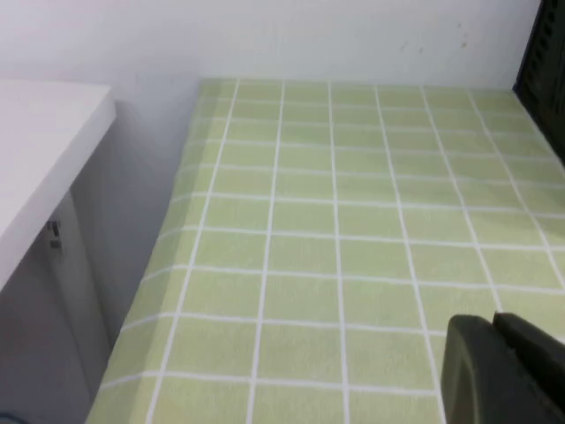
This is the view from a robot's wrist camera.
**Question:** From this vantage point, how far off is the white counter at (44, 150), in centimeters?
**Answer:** 47.8 cm

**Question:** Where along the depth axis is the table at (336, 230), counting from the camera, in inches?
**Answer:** 15.6 in

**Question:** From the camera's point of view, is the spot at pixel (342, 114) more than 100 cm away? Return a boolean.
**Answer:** false

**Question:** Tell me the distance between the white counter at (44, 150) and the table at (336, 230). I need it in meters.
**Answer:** 0.272 m

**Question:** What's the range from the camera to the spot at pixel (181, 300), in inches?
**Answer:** 13.2 in

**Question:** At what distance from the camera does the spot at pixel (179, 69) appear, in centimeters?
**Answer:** 59.1 cm

